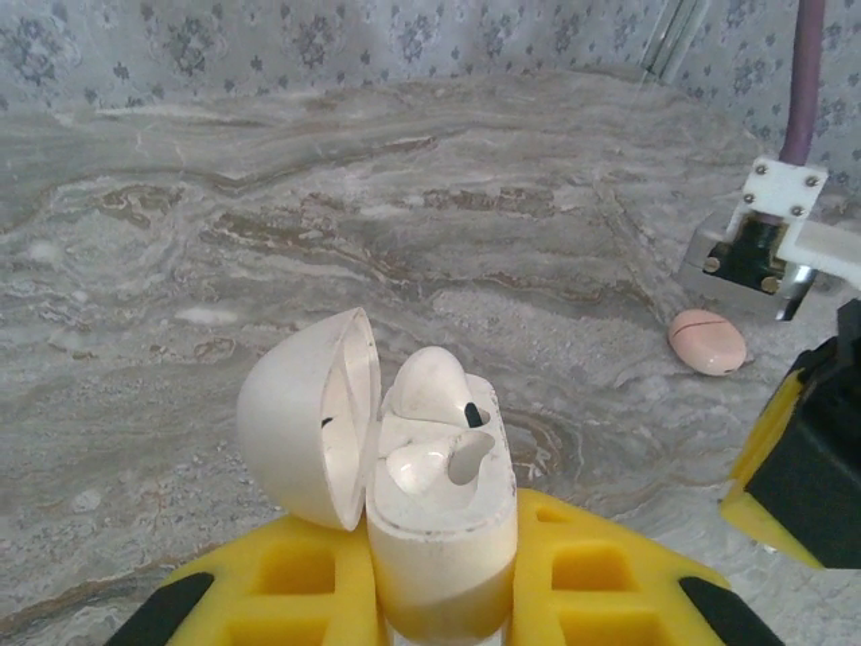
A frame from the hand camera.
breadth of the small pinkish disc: 5.0 cm.
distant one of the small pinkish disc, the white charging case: The small pinkish disc.
